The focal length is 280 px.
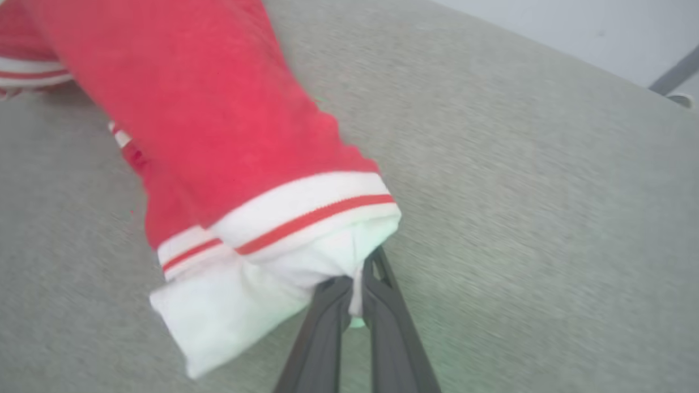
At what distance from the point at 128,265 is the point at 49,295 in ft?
0.15

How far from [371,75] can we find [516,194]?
0.13m

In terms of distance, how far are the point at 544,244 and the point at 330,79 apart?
172 mm

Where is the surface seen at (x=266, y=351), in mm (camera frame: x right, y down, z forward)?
(-40, 75, 134)

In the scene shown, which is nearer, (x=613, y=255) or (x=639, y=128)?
(x=613, y=255)

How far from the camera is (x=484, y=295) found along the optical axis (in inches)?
5.75

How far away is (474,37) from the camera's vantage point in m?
0.24

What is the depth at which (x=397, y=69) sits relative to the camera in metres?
0.21

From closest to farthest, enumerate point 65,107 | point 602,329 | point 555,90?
point 602,329 < point 65,107 < point 555,90

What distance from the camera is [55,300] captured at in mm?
141

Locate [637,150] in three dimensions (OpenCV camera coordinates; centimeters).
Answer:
(21.7, -3.4, 20.3)

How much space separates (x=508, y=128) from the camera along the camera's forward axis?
7.67 inches

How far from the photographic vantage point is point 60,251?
14.8cm

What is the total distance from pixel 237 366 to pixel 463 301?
116 mm

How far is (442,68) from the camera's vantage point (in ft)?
0.71

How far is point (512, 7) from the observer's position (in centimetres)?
36.7

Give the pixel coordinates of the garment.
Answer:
(215, 107)

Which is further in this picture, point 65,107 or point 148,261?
point 65,107
